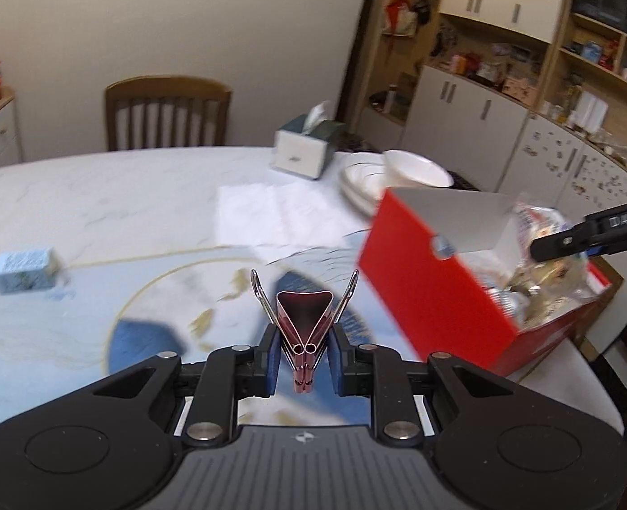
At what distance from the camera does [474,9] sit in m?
1.679

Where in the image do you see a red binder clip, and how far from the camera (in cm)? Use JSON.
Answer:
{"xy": [304, 325], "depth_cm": 13.9}

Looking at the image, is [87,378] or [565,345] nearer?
[87,378]

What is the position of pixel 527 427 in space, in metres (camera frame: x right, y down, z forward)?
(0.045, 0.036, 0.053)

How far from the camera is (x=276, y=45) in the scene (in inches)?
42.02

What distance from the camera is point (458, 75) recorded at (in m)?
2.015

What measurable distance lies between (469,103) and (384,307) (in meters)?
2.186

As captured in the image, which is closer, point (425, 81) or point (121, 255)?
point (121, 255)

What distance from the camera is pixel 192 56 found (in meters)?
0.964

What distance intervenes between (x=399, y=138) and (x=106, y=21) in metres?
2.367

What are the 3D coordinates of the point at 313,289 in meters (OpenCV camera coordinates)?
(0.000, 0.037, 0.362)

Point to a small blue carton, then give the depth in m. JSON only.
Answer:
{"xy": [22, 266], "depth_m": 0.240}

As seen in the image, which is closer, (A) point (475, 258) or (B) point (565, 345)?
(B) point (565, 345)

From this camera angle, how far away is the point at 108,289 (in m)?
0.291

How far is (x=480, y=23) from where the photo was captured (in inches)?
68.44

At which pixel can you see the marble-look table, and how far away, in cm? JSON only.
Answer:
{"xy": [105, 202], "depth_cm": 39.6}

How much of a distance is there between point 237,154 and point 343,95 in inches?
110.56

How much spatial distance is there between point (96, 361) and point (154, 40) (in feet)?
3.534

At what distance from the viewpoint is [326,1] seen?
101.3 cm

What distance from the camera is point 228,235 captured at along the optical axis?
15.70 inches
